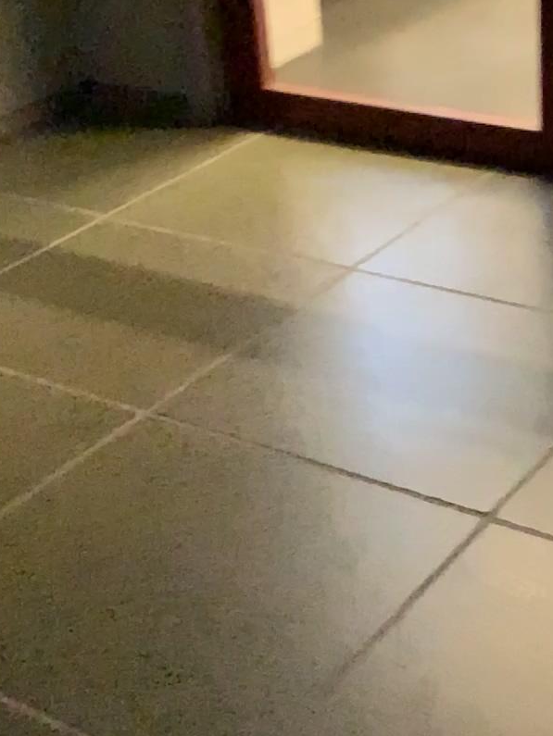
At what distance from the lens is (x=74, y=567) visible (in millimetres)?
2319

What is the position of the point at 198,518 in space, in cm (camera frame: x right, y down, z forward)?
(-12, 24, 240)

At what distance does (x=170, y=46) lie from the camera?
4.11 m

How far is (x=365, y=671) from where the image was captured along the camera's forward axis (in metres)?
2.03

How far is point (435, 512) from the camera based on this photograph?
7.70ft

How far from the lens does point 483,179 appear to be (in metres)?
3.59

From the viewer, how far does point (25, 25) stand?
4.17m

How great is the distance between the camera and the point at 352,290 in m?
3.09

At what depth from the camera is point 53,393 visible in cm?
281

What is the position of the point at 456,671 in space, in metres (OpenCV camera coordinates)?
(0.24, 0.41, 2.01)

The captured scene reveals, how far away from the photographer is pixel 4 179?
3.90 metres

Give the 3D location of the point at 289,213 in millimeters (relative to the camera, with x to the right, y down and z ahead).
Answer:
(31, -369, 3507)
